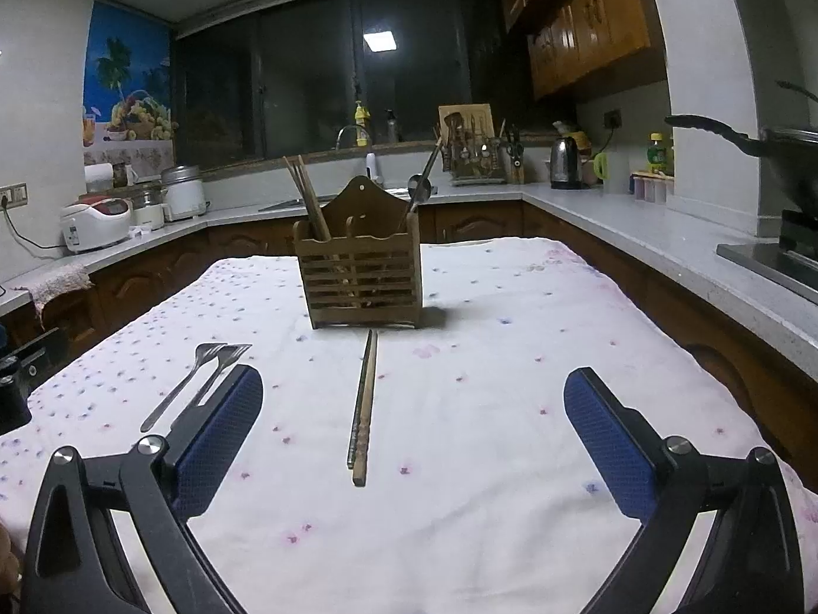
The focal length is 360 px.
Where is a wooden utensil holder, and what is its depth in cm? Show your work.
Location: (362, 277)
Opposite edges: (354, 177), (360, 324)
Apparent size = √((360 - 354)² + (324 - 177)²) = 147 px
True size ≈ 19.3 cm
Distance = focal length · true size / apparent size = 360 · 19.3 / 147 = 47.3 cm
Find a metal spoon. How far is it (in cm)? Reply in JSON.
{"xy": [204, 352], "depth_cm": 39.2}
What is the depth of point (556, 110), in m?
1.916
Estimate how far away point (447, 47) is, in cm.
189.8
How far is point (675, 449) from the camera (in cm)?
5.6
